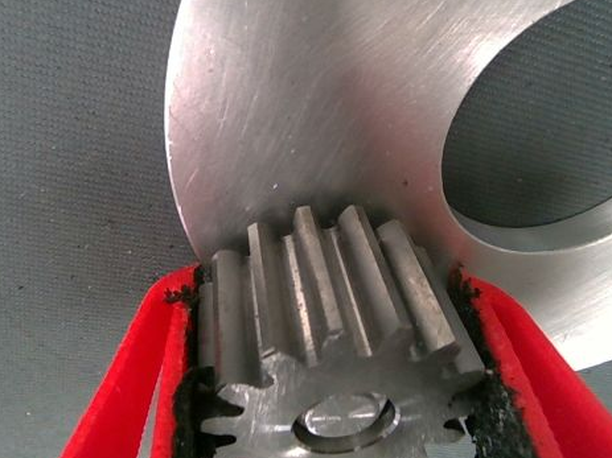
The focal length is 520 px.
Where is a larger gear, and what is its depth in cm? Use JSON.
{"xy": [340, 351], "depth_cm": 6.9}
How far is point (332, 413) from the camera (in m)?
0.078
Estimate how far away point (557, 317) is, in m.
0.115
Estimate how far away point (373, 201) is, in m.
0.091
